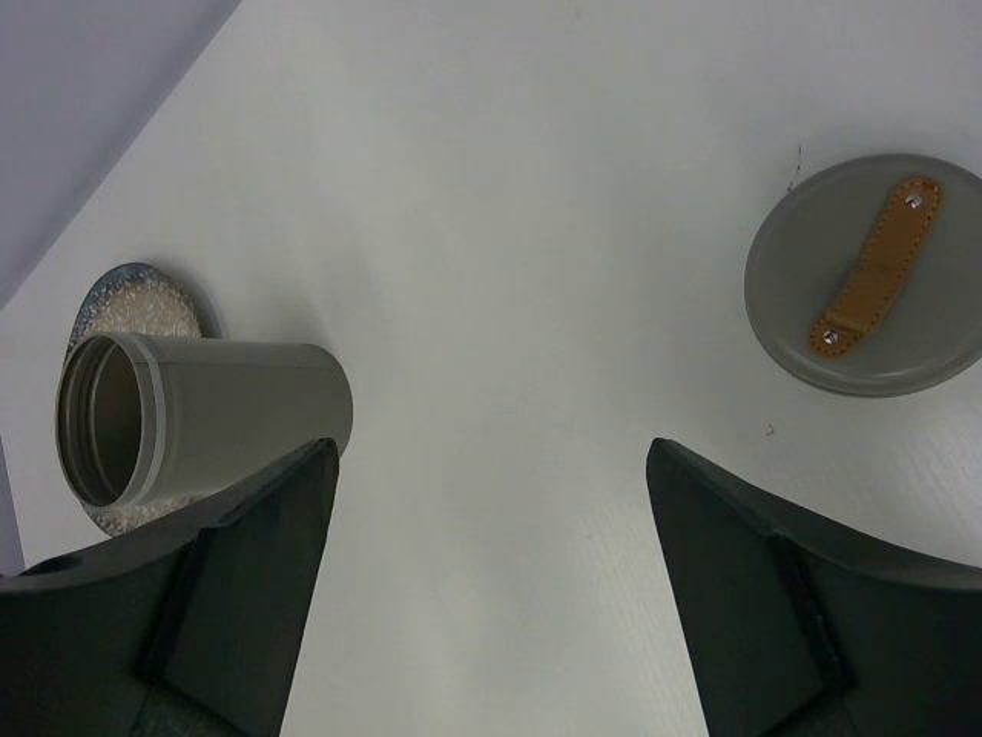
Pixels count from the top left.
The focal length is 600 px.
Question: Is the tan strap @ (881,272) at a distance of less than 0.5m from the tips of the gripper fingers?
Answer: yes

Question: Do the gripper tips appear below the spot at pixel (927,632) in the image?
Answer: no

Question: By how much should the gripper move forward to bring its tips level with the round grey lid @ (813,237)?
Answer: 0.142m

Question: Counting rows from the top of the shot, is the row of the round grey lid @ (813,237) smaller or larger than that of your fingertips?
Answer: smaller

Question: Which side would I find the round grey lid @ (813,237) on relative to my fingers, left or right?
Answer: right

